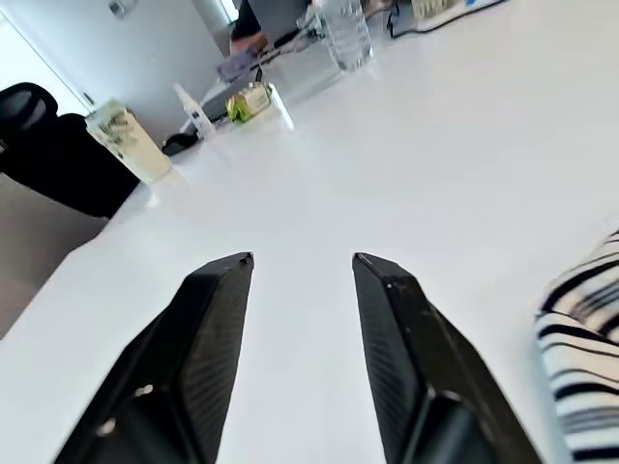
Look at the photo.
1. In this picture, how far from the camera is point (x=209, y=282) in mm?
71 mm
2. From where this photo was taken, how far away is point (x=113, y=119) in mm?
551 mm
3. Would you say point (x=141, y=170) or point (x=384, y=267) is farther from the camera?
Point (x=141, y=170)
4. How far does the camera sit from point (x=388, y=449) in mm?
65 mm
5. How far is it from point (x=364, y=54) over to point (x=209, y=282) in mm?
520 mm
6. Judge whether point (x=364, y=54) lies more than 890 mm away from the camera.
No
